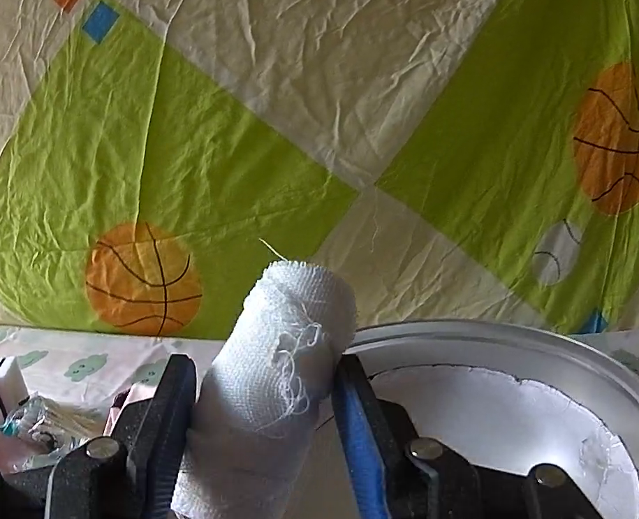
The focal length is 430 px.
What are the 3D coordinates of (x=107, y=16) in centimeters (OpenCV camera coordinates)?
(-21.7, -26.2, 36.2)

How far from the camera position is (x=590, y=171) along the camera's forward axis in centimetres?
38.4

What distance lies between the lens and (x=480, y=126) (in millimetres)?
390

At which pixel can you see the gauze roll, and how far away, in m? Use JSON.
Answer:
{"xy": [277, 397], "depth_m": 0.105}

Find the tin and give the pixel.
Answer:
(626, 404)

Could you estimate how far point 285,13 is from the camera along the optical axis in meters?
0.357

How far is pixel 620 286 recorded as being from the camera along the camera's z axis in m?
0.410

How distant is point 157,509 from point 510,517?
0.070 m

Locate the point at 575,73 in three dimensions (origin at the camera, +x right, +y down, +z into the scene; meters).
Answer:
(0.279, -0.191, 0.365)

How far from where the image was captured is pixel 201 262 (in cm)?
43.6

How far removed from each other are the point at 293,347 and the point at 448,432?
0.780ft

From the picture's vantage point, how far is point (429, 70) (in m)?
0.363

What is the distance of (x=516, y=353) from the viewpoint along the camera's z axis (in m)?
0.330

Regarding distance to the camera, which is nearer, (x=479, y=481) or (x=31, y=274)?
(x=479, y=481)

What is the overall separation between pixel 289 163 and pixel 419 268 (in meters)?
0.173

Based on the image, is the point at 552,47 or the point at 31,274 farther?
the point at 31,274

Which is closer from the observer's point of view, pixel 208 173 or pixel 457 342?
pixel 457 342

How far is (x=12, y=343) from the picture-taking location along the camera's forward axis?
47.3 cm

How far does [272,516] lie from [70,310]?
0.477 metres
